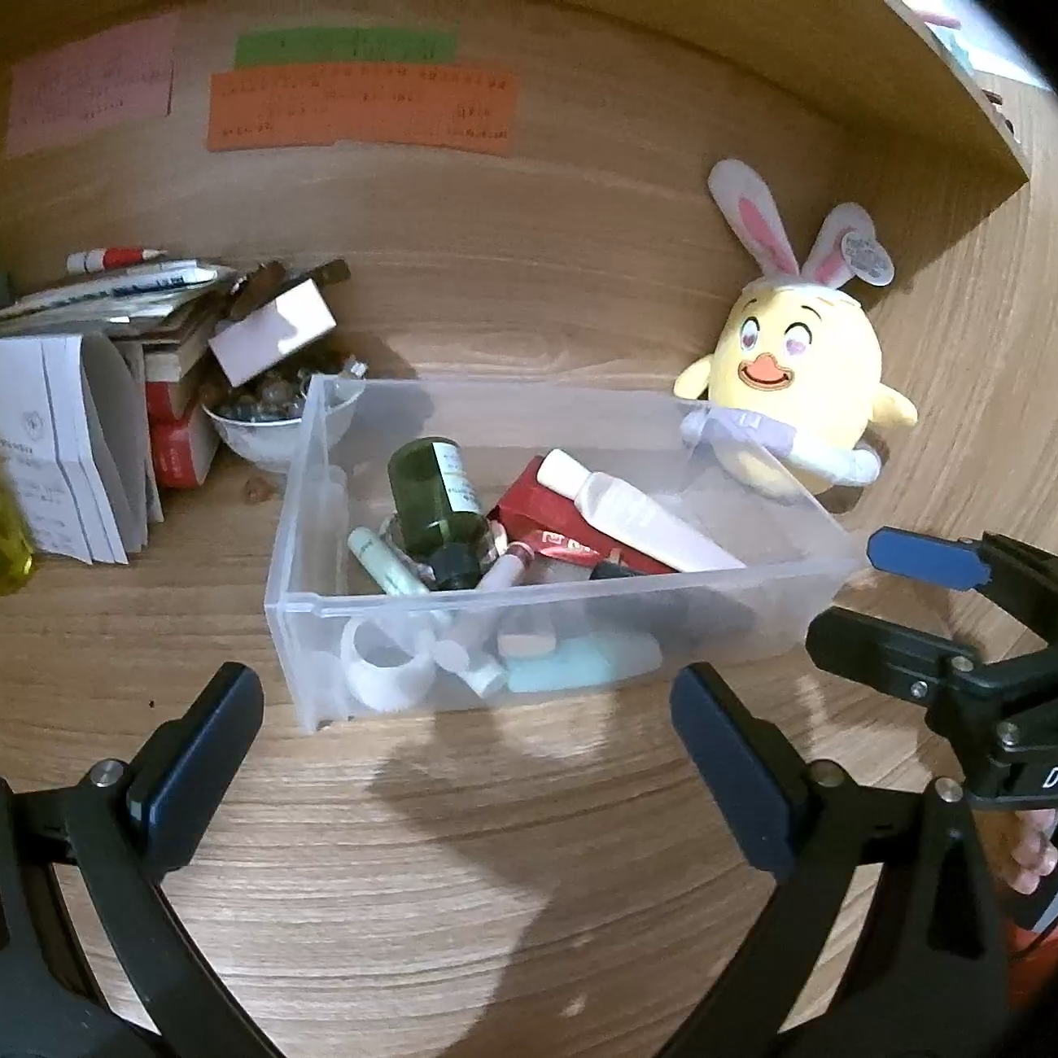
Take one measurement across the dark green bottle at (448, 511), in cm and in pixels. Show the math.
True span ≈ 3.7 cm
Edges: (400, 523), (479, 505)
Span in the image = sqrt((479 - 400)^2 + (523 - 505)^2) = 81 px
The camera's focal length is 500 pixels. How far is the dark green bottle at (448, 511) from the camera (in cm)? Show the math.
Depth = focal length * true span / span in the image = 500 * 3.7 / 81 = 22.8 cm
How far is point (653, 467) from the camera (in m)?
0.324
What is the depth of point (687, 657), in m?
0.201
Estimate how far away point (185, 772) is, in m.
0.064
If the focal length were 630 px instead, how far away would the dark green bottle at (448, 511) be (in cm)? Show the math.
Depth = focal length * true span / span in the image = 630 * 3.7 / 81 = 28.8 cm
